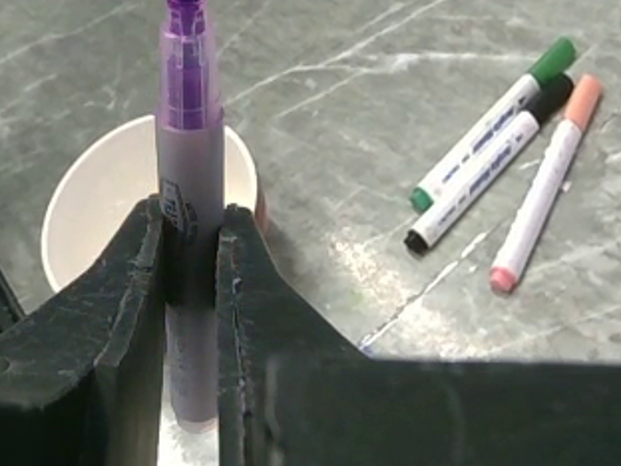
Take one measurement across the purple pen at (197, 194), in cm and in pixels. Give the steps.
Actual span ≈ 1.0 cm
Endpoints: (160, 196), (222, 193)
Span in the image = √((222 - 160)² + (196 - 193)²) = 62 px
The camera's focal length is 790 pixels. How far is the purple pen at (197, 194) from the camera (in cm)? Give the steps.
Depth = focal length × actual span / span in the image = 790 × 1.0 / 62 = 12.7 cm
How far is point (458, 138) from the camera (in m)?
0.42
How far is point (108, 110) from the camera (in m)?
0.53
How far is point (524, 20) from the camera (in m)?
0.44
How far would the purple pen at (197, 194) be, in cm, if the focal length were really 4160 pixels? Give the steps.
Depth = focal length × actual span / span in the image = 4160 × 1.0 / 62 = 67.1 cm
